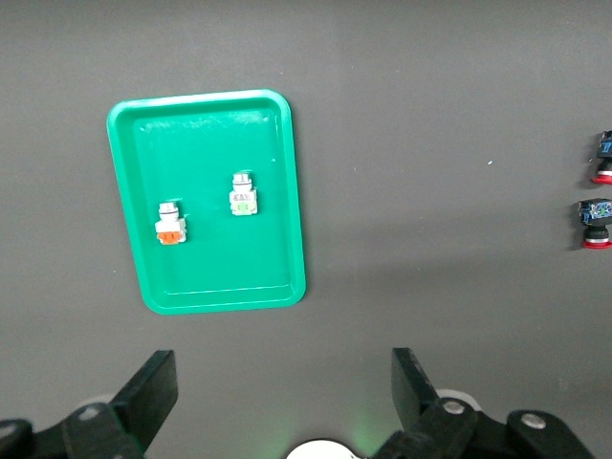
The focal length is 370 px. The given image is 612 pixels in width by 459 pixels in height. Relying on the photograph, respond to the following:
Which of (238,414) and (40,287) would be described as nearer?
(40,287)

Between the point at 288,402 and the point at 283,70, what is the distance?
22.17 inches

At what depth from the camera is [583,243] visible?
598mm

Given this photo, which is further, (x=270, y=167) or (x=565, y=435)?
(x=270, y=167)

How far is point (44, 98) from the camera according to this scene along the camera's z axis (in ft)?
1.766

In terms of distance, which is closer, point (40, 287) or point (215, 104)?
point (215, 104)

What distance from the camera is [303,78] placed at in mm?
534

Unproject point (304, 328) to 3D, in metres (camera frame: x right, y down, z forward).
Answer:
(-0.007, 0.163, 0.638)

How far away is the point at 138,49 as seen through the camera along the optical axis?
52.2 centimetres

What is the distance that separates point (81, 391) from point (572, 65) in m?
0.966

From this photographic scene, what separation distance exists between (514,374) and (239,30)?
73.0 cm

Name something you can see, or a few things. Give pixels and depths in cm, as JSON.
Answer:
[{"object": "green tray", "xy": [220, 268], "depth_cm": 60.9}]

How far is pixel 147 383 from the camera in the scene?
12.5 cm

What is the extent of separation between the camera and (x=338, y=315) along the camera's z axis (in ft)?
2.071

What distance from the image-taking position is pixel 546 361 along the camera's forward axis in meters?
0.656

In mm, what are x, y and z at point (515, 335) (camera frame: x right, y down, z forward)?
(362, 178, 643)

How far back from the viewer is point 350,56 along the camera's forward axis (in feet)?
1.729

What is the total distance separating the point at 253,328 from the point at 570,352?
561 mm
